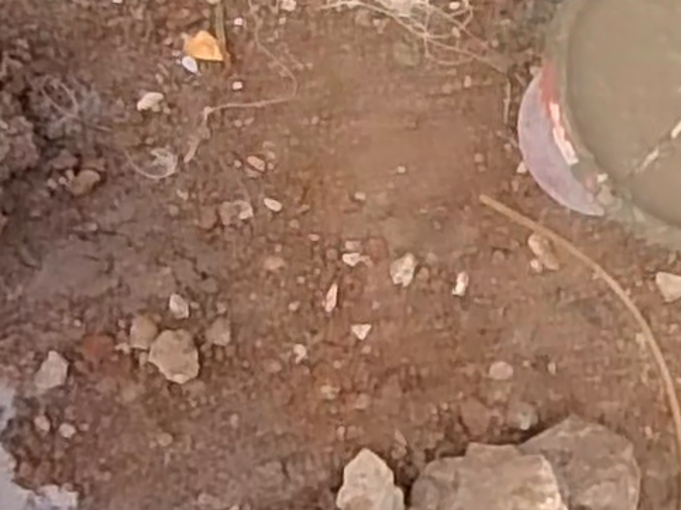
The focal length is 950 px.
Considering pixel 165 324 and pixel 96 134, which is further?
pixel 96 134

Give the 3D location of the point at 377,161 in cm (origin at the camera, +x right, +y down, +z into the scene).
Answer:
(4.0, -10.4, 103.8)

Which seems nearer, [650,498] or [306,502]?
[306,502]

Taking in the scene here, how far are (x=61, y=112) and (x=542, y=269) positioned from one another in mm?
552

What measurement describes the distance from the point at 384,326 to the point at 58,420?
329 mm

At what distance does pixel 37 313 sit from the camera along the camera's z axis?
783mm

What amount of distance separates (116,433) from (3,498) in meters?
0.102

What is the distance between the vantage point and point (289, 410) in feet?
2.933

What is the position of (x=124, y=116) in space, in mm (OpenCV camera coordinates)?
(-222, -144, 971)

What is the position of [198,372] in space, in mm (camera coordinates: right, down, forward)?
(-125, 102, 844)

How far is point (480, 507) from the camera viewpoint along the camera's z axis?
85.6 cm

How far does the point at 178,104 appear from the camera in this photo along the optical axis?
3.262ft

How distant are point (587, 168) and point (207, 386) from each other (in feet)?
1.332

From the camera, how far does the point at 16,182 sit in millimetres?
862

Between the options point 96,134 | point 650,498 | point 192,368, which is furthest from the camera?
point 650,498

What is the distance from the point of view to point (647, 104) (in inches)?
37.79

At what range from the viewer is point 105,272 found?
0.844 meters

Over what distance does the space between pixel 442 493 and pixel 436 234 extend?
270 millimetres

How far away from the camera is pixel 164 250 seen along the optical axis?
2.929 feet

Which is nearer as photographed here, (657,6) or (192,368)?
(192,368)

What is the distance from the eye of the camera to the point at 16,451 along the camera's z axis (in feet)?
2.457

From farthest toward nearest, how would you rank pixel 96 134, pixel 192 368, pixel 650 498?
pixel 650 498 > pixel 96 134 > pixel 192 368

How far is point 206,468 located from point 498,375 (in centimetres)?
33.5
